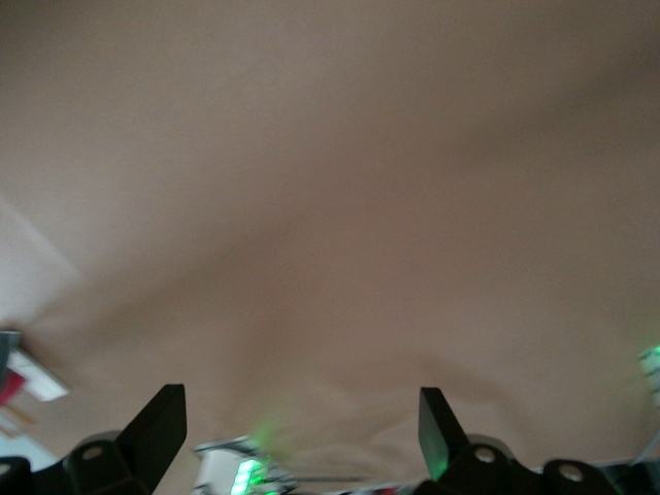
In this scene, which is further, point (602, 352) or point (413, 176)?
point (602, 352)

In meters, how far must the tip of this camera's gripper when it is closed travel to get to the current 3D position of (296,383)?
0.686

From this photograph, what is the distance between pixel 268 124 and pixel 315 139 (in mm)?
66

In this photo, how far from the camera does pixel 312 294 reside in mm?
678

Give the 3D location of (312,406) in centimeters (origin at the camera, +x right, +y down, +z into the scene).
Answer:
(-4.1, 33.4, 84.2)

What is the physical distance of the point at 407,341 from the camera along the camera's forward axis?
27.13 inches

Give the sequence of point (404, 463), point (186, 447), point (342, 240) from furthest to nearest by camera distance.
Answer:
point (186, 447), point (404, 463), point (342, 240)

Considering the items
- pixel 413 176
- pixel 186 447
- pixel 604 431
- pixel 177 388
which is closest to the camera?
pixel 177 388

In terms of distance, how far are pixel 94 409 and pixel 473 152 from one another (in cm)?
111.9

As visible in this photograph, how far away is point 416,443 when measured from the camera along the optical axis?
0.833 m

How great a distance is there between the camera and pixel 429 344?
68.2cm

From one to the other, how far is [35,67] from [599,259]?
32.88 inches

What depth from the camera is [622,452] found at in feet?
2.352

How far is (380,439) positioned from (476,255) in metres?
0.499

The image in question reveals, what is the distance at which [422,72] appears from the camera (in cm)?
46.4

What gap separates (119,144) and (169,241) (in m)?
0.173

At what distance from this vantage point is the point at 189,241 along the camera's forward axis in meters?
0.675

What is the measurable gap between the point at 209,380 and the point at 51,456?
83.7cm

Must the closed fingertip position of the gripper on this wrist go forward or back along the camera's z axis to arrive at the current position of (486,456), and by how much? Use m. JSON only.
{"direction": "back", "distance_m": 0.062}

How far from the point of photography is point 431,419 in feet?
0.417

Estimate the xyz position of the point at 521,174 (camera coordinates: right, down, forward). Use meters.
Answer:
(0.239, -0.094, 0.503)

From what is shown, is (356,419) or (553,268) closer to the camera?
(553,268)

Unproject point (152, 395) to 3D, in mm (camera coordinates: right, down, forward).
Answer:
(-433, 352, 951)

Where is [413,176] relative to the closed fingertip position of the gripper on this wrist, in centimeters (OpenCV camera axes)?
(11.8, -15.6, 37.0)

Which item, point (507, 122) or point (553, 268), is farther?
point (553, 268)

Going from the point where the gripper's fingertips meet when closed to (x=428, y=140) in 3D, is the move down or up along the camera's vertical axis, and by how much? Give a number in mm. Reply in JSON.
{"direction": "up", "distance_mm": 197}

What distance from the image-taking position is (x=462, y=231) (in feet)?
1.840
